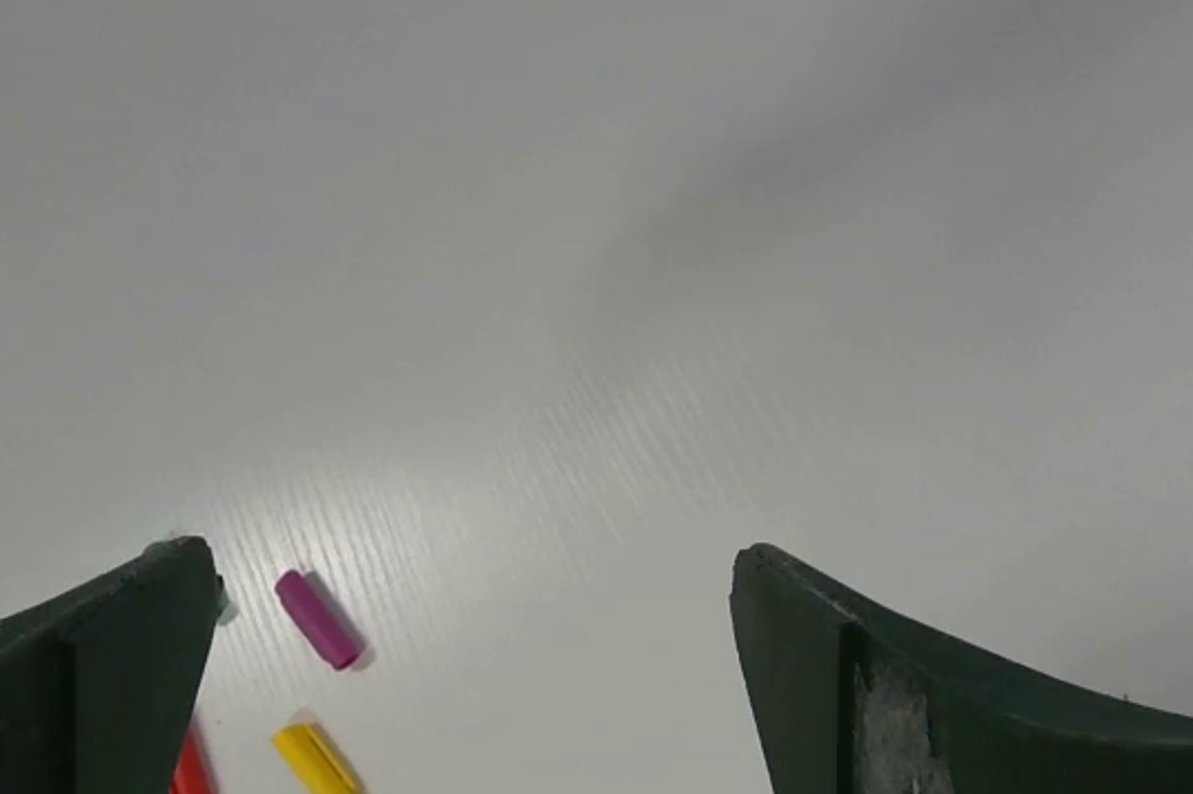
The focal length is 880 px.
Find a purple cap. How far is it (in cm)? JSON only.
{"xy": [319, 623], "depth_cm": 32.5}
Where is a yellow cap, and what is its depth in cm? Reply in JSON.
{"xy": [303, 746], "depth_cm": 32.0}
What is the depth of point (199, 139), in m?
0.391
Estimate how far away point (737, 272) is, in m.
0.297
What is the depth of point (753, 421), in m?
0.288
